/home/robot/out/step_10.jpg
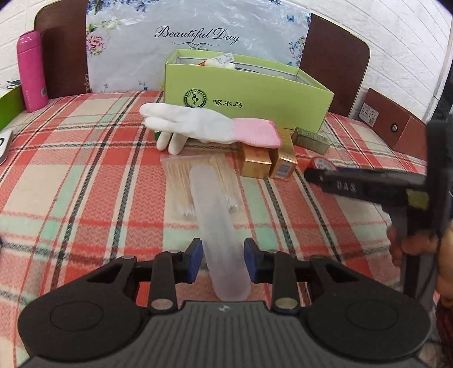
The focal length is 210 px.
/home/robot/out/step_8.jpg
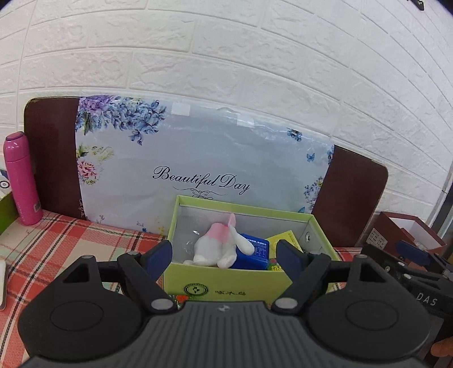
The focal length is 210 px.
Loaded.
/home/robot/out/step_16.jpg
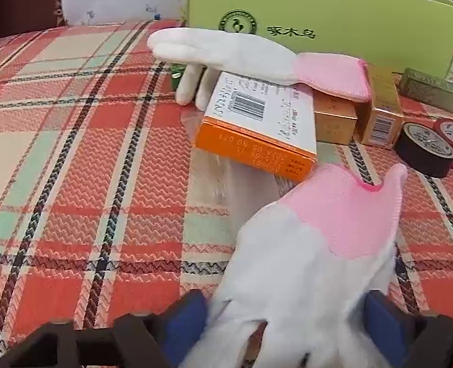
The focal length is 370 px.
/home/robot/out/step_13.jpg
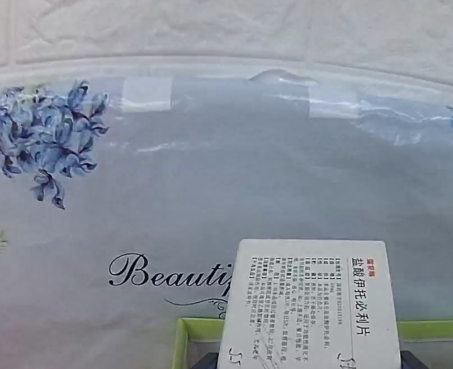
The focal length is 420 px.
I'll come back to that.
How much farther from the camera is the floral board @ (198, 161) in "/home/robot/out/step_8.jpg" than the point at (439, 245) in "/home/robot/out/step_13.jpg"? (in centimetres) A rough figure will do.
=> 10cm
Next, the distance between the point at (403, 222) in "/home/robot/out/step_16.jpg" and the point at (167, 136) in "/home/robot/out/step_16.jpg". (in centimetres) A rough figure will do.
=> 17cm
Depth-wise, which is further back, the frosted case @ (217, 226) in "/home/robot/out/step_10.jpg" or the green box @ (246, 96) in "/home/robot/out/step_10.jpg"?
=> the green box
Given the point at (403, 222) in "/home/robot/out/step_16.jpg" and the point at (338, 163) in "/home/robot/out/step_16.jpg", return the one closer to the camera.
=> the point at (403, 222) in "/home/robot/out/step_16.jpg"
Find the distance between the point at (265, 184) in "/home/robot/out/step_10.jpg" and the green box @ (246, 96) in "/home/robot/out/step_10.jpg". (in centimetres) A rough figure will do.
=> 15cm
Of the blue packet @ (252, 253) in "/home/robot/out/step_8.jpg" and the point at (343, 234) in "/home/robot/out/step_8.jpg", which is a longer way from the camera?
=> the point at (343, 234) in "/home/robot/out/step_8.jpg"
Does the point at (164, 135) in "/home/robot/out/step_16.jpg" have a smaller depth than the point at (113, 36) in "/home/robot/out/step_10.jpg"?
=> yes
